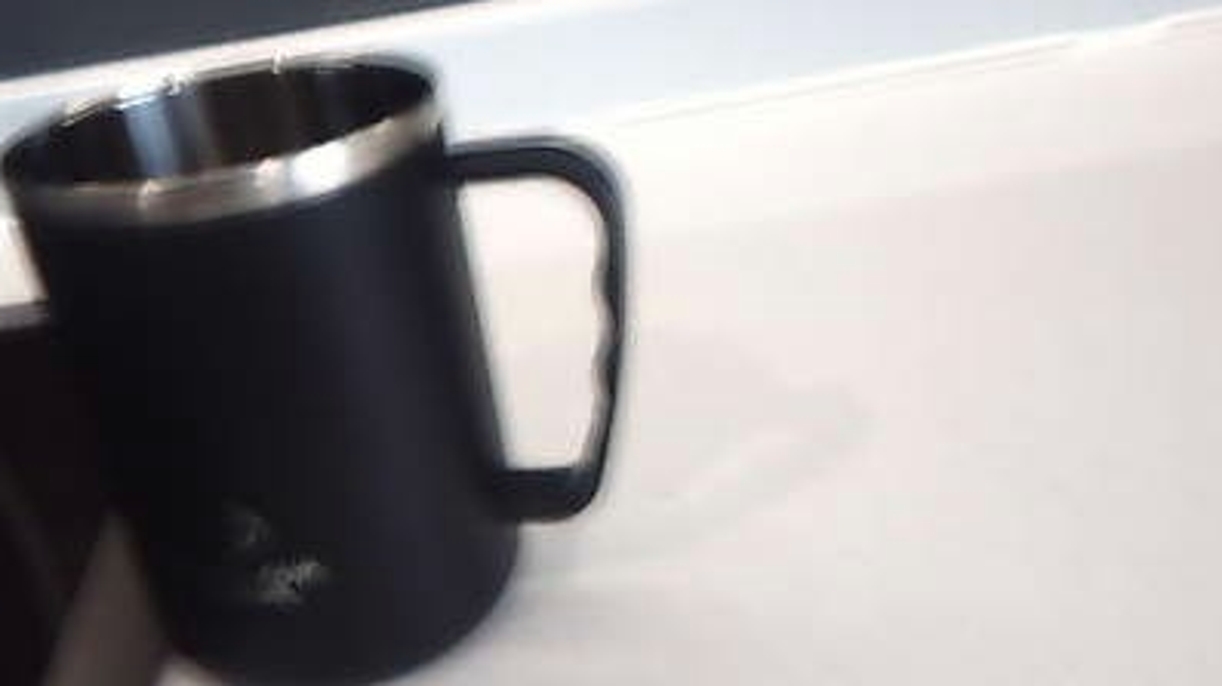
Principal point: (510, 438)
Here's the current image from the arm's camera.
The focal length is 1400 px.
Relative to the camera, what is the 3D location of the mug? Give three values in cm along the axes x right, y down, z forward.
-4.6, -3.5, 23.9
